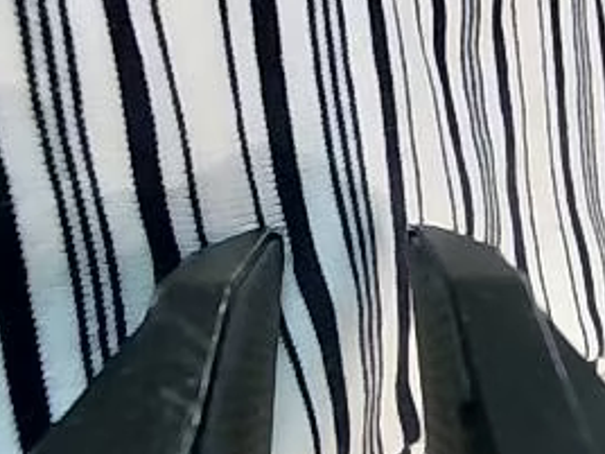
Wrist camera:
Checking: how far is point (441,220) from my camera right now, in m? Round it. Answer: 0.13 meters
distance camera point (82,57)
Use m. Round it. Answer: 0.09 meters
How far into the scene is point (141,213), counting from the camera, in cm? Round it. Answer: 9 centimeters
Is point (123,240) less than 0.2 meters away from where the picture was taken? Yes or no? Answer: Yes
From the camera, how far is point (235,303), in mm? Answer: 83 millimeters
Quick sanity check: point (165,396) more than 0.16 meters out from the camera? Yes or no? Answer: No
